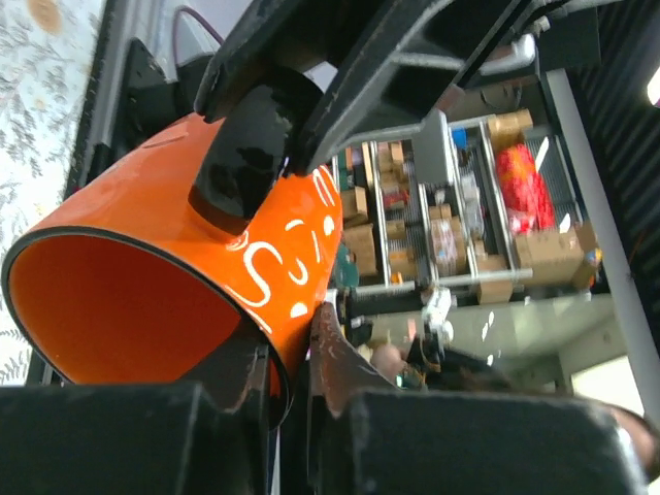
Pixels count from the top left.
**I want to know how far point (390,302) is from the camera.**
Approx. 3.7 feet

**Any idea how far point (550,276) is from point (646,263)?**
Approx. 2.1 feet

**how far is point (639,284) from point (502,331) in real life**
Approx. 3.4 feet

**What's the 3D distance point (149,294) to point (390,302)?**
Approx. 3.3 feet

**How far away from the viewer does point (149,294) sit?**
Approx. 0.5 feet

